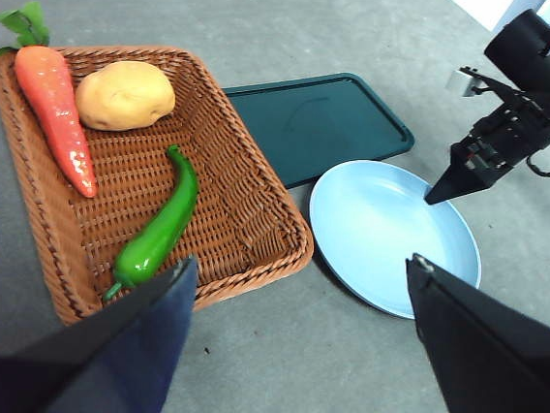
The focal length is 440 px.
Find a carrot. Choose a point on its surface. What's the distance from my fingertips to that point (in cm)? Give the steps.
Where the fingertips would meet: at (307, 286), depth ≈ 12.3 cm
Carrot: at (41, 69), depth ≈ 38.1 cm
Ahead = object depth - fingertip depth = 38.1 - 12.3 = 25.8 cm
Right of the fingertips ≈ -22.7 cm
Down from the fingertips ≈ -12.6 cm
Straight-line distance = √(ahead² + right² + down²) = √(25.8² + (-22.7)² + (-12.6)²) = 36.6 cm
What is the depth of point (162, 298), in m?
0.093
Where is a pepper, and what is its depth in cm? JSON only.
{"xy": [144, 253], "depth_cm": 33.8}
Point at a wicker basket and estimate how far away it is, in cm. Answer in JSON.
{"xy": [248, 234], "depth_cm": 41.3}
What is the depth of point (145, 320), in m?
0.087
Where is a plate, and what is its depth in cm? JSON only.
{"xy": [372, 218], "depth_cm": 50.4}
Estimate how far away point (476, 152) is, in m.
0.471
